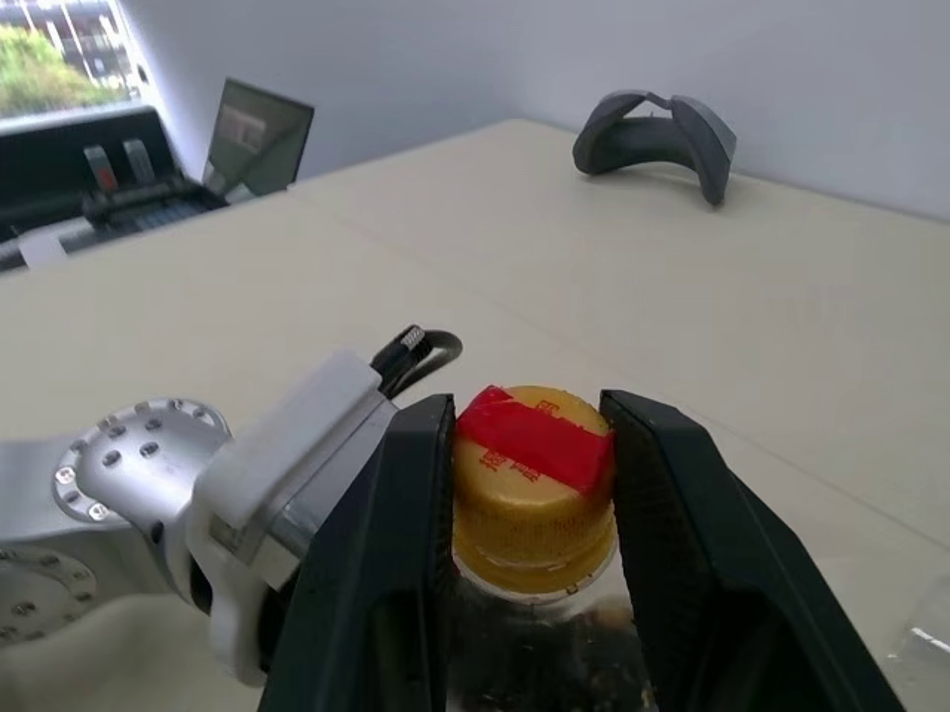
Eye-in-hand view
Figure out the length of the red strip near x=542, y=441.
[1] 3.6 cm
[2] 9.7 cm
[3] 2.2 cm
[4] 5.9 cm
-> [3] 2.2 cm
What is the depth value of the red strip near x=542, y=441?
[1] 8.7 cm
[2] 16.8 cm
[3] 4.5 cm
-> [1] 8.7 cm
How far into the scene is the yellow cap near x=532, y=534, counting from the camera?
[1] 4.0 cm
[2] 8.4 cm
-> [2] 8.4 cm
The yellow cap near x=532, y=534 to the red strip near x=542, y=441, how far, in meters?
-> 0.014 m
